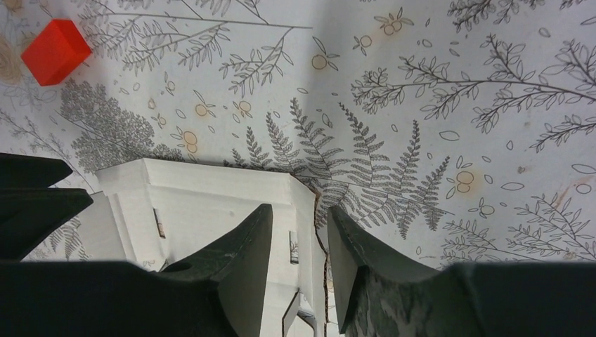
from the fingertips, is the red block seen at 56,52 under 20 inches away Yes.
